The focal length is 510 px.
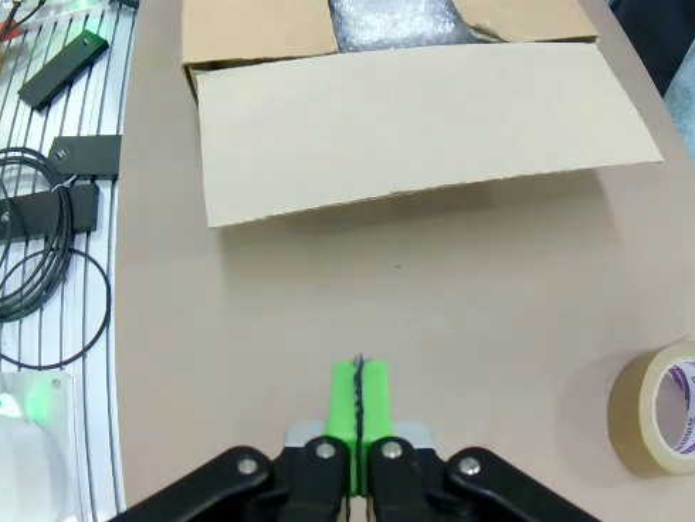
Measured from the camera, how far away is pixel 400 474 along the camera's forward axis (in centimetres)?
9.8

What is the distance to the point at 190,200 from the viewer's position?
0.42m

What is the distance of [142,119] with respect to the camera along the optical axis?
446mm

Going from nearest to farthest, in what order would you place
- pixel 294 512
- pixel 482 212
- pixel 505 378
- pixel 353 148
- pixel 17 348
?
pixel 294 512 < pixel 353 148 < pixel 505 378 < pixel 482 212 < pixel 17 348

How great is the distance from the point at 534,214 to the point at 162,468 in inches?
14.75

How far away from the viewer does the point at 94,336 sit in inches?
20.24

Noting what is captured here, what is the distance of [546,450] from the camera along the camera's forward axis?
1.182ft

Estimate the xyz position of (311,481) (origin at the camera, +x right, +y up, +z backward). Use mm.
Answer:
(-7, -44, -95)

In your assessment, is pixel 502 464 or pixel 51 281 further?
pixel 51 281

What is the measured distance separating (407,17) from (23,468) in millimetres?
547

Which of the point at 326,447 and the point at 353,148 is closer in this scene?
the point at 326,447

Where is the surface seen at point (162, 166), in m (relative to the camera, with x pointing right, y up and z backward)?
(-0.166, 0.085, -0.429)

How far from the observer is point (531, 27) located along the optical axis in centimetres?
38.3

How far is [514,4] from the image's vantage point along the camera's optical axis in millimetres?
392

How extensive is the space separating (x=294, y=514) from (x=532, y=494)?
0.153ft

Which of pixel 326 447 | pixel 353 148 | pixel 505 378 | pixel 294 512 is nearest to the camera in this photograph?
pixel 294 512

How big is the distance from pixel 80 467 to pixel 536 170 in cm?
52.3

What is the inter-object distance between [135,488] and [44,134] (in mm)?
518

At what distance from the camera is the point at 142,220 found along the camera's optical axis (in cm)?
40.9

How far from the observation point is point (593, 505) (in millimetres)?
344

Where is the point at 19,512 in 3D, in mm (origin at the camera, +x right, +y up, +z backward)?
(-312, -244, -368)

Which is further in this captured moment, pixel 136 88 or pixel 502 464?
pixel 136 88

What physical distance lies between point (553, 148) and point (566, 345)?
16.5 centimetres
